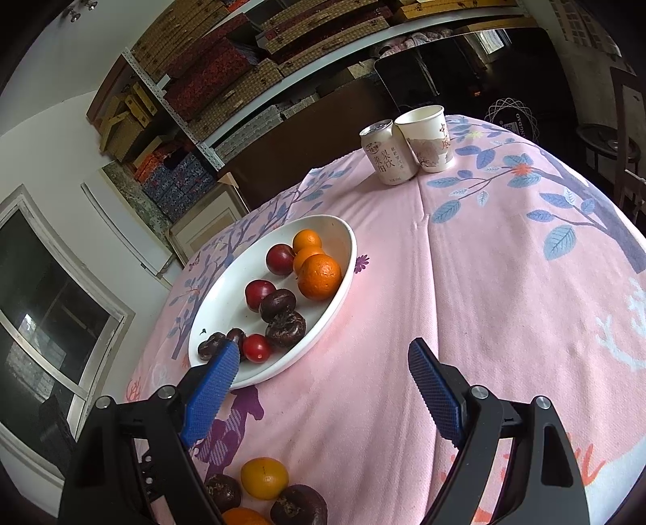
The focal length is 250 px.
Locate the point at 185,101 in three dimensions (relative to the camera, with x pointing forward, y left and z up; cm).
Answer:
(80.8, 64.8, 80.5)

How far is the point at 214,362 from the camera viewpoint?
0.090 metres

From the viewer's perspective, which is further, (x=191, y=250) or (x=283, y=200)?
(x=191, y=250)

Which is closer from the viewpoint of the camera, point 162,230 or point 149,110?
point 149,110

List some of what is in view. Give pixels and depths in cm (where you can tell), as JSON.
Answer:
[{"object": "drink can", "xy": [387, 155], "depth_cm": 31.0}, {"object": "paper cup", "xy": [427, 139], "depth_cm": 26.8}, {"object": "white plate", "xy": [347, 258]}]

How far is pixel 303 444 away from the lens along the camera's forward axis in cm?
16.4

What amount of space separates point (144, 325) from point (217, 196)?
85.9 cm

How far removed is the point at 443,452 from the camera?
108 mm

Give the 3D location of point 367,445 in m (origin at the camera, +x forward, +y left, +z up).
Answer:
(0.140, -0.029, -0.117)

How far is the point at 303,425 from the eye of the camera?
0.177 metres

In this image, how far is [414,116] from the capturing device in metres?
0.290

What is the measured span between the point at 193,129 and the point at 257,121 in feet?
1.133

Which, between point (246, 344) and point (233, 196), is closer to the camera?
point (246, 344)

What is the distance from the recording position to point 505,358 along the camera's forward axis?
0.403ft

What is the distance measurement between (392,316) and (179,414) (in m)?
0.176

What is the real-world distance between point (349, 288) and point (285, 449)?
0.158m

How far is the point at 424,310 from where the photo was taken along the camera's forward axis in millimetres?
189

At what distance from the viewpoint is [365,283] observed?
0.816 ft
